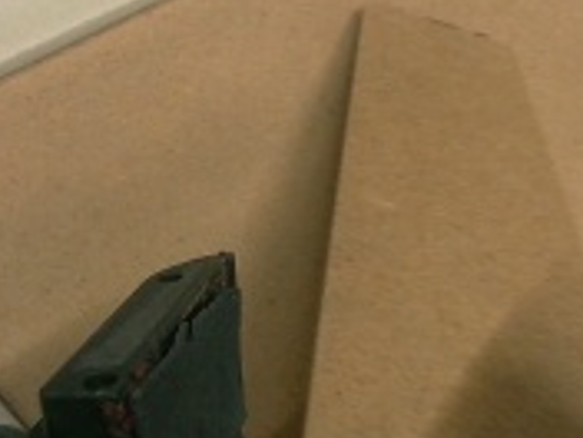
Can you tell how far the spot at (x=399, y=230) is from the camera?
12.0 cm
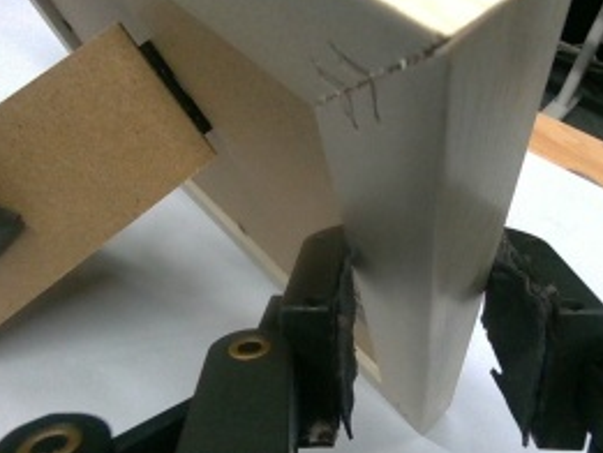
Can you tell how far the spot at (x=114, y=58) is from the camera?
13.4 cm
